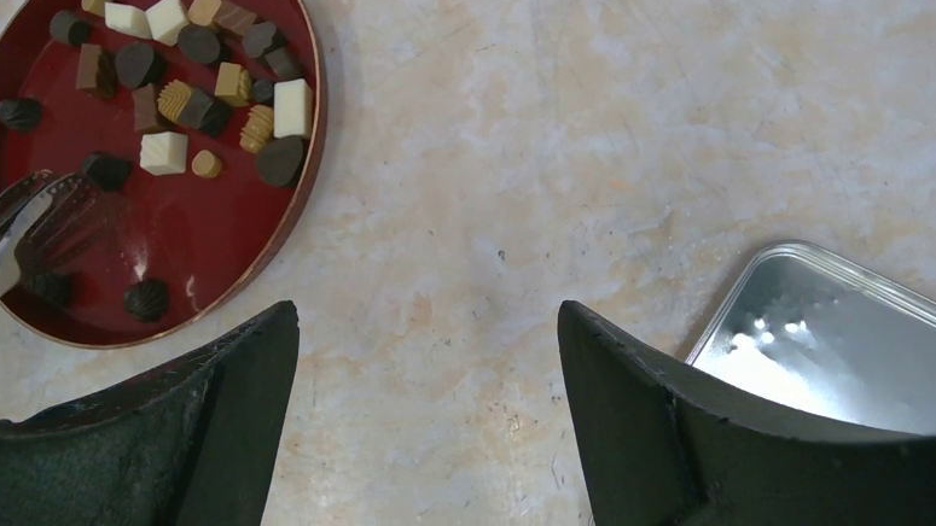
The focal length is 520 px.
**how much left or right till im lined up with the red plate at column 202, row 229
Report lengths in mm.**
Left 157 millimeters

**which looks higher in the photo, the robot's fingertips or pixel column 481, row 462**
The robot's fingertips

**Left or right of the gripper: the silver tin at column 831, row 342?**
Right

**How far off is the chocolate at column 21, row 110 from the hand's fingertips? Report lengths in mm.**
422 millimeters

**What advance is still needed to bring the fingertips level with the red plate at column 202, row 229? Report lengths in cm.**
15.1 centimeters

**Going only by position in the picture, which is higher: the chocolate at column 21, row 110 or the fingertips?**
The chocolate at column 21, row 110

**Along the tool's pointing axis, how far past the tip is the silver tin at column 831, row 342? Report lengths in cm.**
4.1 centimeters

